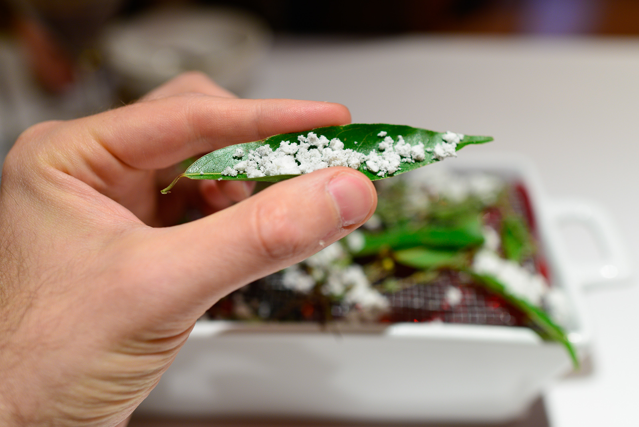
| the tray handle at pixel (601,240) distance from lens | 9.9 in |
